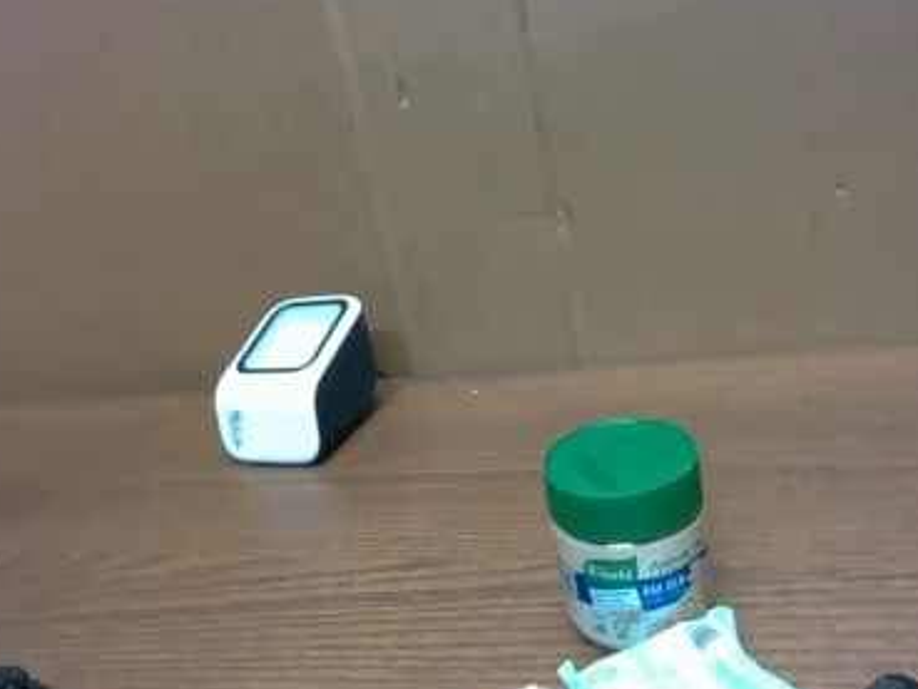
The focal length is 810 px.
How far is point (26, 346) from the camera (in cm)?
86.3
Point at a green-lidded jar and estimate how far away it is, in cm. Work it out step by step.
Pixel: (623, 486)
Opposite edges: (613, 421), (649, 635)
Apparent size = sqrt((649 - 613)^2 + (635 - 421)^2) = 217 px
Real size ≈ 9.2 cm
Depth = focal length * real size / apparent size = 810 * 9.2 / 217 = 34.3 cm
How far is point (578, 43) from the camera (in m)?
0.54
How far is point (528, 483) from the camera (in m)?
0.50
